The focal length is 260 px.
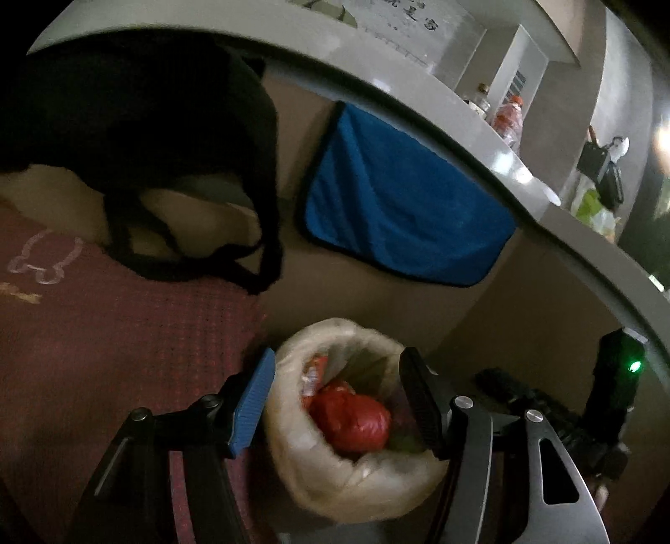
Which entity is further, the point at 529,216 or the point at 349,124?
the point at 529,216

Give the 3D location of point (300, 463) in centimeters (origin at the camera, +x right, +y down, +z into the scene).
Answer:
(-2.9, 15.1, 17.6)

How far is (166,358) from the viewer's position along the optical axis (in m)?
0.192

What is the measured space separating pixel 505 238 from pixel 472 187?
0.138m

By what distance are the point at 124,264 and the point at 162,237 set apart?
62 mm

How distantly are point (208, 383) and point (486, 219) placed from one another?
0.420 meters

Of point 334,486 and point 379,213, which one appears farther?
point 379,213

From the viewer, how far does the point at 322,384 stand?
0.319 metres

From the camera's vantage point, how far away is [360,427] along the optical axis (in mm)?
239

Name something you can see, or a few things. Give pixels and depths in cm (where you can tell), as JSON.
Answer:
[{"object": "red plastic bag", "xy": [352, 419], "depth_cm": 24.7}, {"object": "blue cloth", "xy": [402, 201], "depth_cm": 30.0}, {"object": "black bag", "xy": [147, 147], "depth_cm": 18.1}, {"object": "dark red mat", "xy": [105, 356]}, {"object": "whitish plastic bag", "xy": [335, 486], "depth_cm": 16.6}, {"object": "green light", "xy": [635, 366]}]

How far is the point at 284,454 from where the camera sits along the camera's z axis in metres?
0.182

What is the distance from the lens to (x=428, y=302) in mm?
438

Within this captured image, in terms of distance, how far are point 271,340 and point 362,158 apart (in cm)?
30.1

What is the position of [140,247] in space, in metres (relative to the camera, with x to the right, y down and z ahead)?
(-0.248, -0.045, 0.255)

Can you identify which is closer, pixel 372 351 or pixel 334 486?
pixel 334 486

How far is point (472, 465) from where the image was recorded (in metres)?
0.046

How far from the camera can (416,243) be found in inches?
13.48

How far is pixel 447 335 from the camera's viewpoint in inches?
20.41
